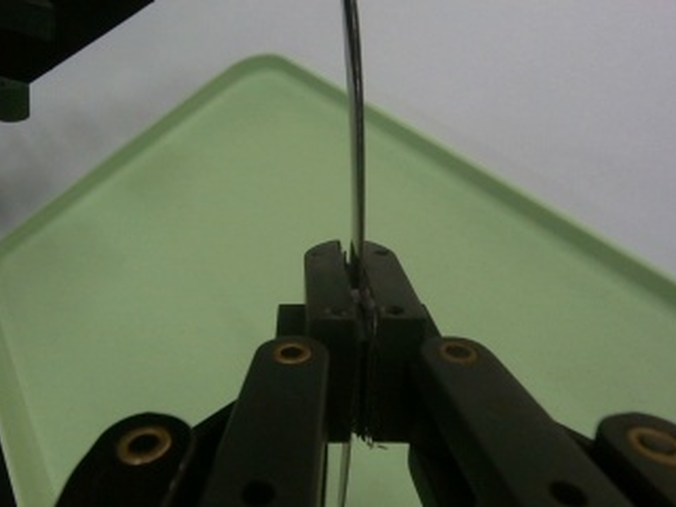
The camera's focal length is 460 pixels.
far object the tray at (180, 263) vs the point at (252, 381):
The tray at (180, 263)
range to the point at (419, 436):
7.7 cm
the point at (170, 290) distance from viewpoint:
25.6 cm
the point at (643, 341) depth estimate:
18.8 cm
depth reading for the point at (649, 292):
19.4 cm
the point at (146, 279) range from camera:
26.4 cm
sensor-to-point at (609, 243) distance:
20.0 cm
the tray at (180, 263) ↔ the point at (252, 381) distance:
21.6 cm
